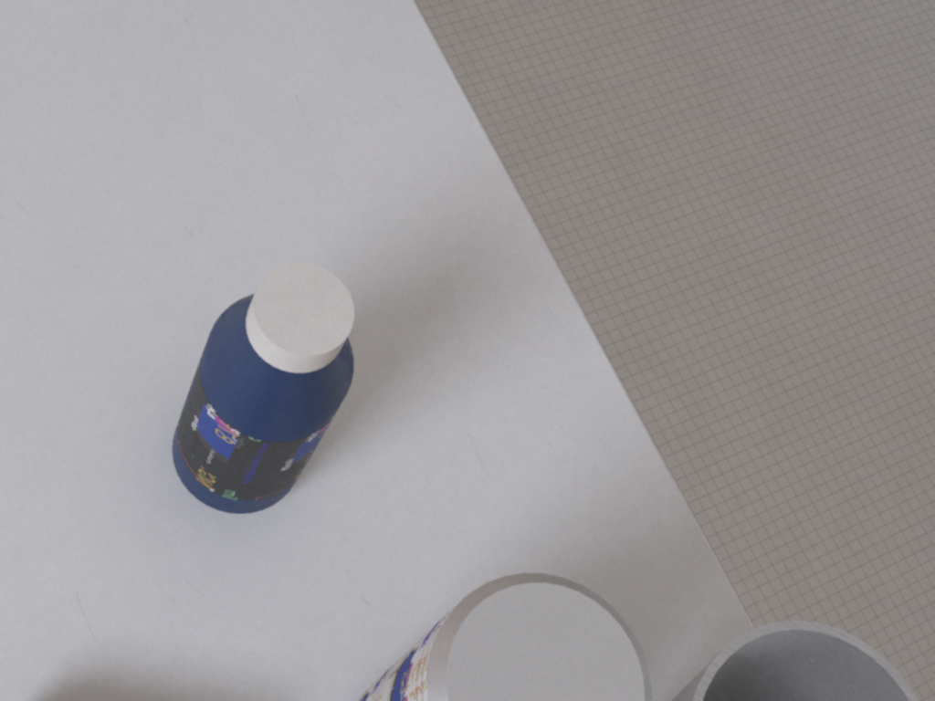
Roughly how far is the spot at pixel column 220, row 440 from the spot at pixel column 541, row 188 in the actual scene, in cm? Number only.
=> 113.4
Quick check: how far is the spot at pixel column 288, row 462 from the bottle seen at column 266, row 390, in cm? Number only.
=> 4.9
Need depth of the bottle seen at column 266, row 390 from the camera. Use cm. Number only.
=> 49.3
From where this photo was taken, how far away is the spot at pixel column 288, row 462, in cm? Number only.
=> 53.5
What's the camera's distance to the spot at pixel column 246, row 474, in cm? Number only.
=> 54.0
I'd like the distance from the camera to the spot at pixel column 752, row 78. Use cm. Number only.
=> 176.7
